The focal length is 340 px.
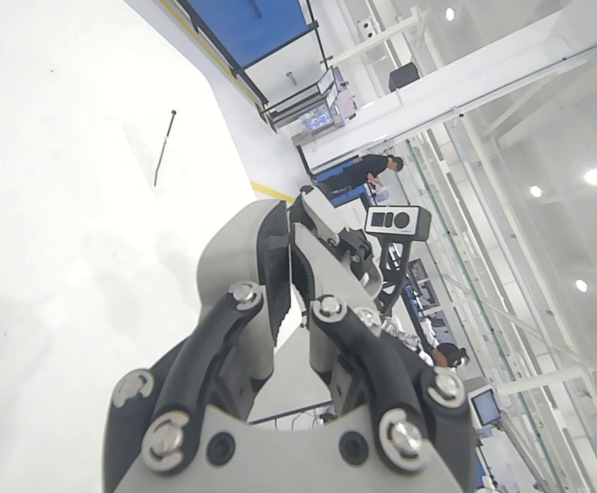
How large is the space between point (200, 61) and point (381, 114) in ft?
6.777

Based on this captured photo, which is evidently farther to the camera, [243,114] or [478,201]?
[478,201]

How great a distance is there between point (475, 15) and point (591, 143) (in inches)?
74.19

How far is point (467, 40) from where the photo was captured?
12.266 ft

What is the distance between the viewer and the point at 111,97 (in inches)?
13.11

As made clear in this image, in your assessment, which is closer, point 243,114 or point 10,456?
point 10,456

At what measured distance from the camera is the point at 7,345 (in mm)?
174

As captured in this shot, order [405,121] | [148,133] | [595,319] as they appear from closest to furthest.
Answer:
1. [148,133]
2. [405,121]
3. [595,319]

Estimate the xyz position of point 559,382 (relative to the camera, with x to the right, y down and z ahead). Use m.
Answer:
(3.449, 1.786, 4.389)

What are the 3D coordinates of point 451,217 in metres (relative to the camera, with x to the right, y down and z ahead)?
(2.316, -0.458, 4.872)

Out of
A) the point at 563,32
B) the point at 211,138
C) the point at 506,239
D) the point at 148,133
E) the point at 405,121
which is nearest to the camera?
the point at 148,133

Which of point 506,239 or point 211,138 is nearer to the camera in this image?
point 211,138

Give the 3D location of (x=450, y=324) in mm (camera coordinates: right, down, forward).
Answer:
(2293, 1167, 4976)

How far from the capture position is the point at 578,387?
4.239m

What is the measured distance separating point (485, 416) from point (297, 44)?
3.425m

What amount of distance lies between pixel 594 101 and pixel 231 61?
11.019 ft

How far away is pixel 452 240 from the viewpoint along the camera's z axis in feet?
15.903

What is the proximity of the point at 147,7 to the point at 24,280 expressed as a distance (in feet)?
6.938

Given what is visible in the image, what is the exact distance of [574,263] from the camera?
378.6cm

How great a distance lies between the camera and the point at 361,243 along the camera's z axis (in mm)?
273

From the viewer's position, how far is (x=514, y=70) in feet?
8.955

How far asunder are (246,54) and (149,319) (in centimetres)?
316.9

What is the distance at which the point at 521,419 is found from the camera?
14.825 feet
